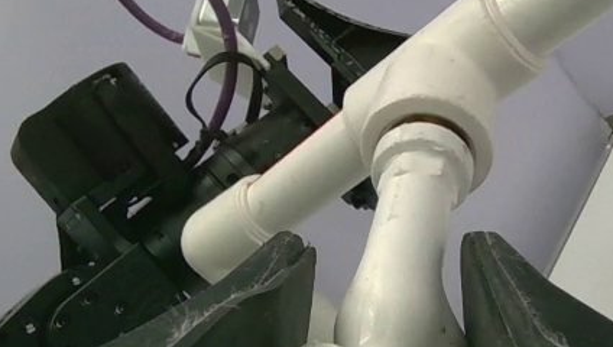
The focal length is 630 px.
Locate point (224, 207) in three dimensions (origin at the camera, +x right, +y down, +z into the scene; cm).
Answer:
(-3.2, 1.4, 26.0)

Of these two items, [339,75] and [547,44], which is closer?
[547,44]

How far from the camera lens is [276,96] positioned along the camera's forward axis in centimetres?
33.8

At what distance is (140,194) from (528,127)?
63.0 centimetres

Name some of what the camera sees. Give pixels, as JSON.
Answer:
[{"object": "white water faucet", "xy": [408, 219]}]

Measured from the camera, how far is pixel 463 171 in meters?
0.16

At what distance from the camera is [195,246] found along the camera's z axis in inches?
10.49

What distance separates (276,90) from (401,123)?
0.576 ft

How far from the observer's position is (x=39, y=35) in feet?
1.90

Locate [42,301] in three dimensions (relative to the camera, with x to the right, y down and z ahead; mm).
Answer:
(-108, 53, 277)

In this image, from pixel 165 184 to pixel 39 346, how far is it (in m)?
0.09

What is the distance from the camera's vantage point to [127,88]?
0.32 meters

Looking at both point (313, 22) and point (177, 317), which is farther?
point (313, 22)

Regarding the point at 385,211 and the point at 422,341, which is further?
the point at 385,211

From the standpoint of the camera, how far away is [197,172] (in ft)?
1.08

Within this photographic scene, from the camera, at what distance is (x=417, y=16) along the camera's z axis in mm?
758

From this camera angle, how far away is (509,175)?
2.573 feet

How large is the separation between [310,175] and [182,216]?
0.11 meters
